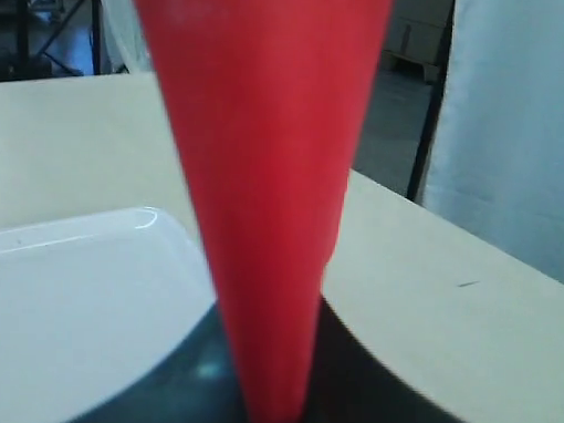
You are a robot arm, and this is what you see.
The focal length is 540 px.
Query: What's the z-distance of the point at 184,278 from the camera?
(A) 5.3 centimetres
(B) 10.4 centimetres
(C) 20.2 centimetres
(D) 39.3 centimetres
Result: (D)
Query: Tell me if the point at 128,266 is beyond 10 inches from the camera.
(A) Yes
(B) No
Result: (A)
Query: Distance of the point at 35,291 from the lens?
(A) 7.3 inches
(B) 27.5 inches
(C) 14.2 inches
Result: (C)
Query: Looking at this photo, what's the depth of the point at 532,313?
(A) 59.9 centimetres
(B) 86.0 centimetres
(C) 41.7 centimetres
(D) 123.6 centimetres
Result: (C)
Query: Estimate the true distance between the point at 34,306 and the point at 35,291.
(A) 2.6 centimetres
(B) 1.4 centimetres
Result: (B)
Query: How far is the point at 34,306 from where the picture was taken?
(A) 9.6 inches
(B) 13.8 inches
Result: (B)
